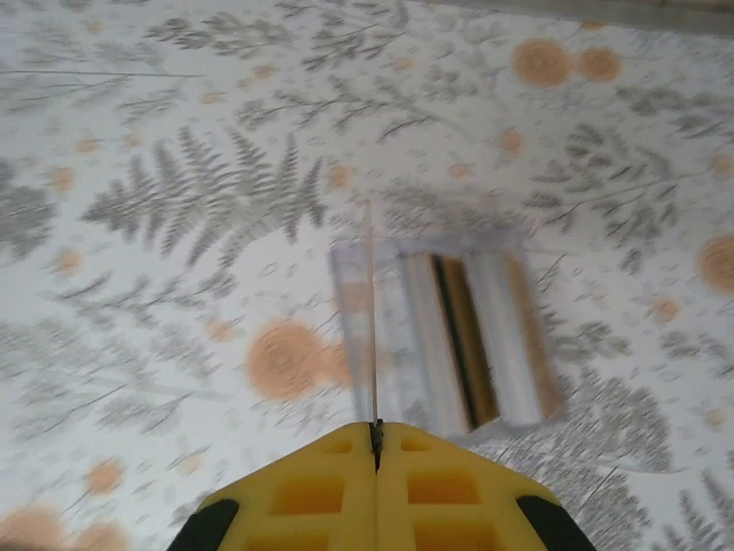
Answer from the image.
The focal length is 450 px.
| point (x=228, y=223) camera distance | 287 mm |
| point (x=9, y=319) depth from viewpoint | 274 mm |
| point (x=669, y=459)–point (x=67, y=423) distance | 349 mm |
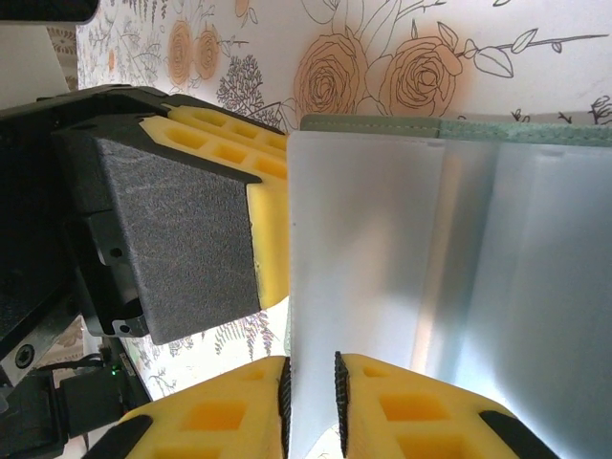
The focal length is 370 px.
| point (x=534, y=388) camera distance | 94 mm |
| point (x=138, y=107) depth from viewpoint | 108 mm |
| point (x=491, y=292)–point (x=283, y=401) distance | 61 mm |
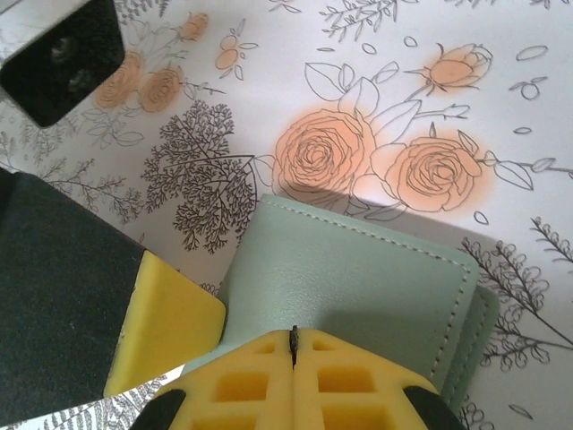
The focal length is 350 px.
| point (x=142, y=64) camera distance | 201 mm |
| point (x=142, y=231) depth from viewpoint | 161 mm |
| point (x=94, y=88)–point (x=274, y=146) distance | 73 mm |
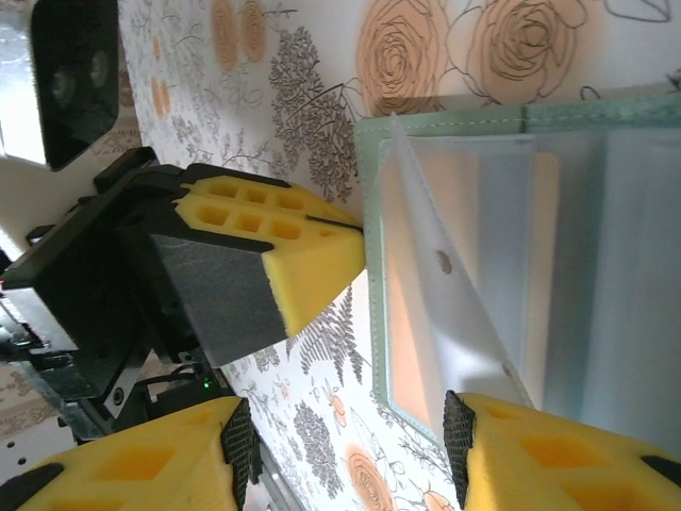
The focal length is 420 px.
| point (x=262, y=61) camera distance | 195 mm |
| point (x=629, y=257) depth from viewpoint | 81 mm |
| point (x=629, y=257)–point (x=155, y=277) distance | 128 mm |
